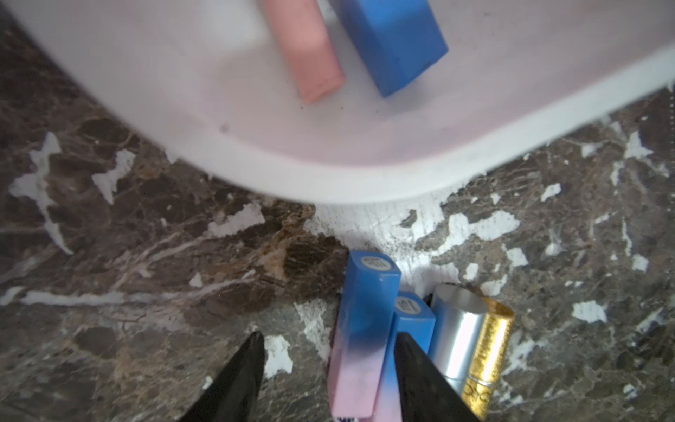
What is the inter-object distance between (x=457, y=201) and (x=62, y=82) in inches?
6.43

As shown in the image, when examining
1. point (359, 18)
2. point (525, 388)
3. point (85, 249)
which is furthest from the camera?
point (525, 388)

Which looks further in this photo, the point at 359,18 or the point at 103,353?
the point at 103,353

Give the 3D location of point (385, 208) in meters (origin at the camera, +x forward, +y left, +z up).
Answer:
(0.109, -0.026, 0.001)

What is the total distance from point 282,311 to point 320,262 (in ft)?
0.095

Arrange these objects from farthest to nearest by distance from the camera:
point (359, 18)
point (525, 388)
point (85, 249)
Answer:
point (525, 388)
point (85, 249)
point (359, 18)

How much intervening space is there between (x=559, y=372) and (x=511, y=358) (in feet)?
0.130

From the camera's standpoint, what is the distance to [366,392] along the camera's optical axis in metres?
0.105

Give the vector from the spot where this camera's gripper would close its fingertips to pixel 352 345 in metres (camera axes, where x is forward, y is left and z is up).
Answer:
(0.003, -0.010, -0.002)

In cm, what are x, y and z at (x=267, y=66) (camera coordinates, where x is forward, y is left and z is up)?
(8.6, 2.3, 4.9)

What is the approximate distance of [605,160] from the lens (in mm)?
119

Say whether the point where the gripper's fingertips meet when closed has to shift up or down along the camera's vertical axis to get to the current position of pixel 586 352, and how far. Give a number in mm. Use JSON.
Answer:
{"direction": "down", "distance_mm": 33}

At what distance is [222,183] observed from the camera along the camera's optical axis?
9.7cm

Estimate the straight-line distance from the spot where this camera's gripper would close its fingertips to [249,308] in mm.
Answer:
41

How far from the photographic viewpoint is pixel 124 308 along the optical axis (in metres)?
0.104

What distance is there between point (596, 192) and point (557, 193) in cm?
2.3

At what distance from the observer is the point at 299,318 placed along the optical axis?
115 mm

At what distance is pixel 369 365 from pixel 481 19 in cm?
13.9

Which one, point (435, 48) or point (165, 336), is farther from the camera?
point (165, 336)

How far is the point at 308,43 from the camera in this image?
7.5 cm

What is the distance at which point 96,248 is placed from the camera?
0.317 feet

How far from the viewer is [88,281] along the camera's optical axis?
0.325 feet

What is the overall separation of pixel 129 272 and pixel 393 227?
117 mm

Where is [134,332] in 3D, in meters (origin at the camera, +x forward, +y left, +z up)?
(0.107, 0.088, -0.052)

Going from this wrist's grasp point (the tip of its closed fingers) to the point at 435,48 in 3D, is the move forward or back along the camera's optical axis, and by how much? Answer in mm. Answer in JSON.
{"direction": "back", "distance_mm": 20}

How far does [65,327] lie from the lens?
0.102 m

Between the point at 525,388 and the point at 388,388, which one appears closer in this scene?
the point at 388,388
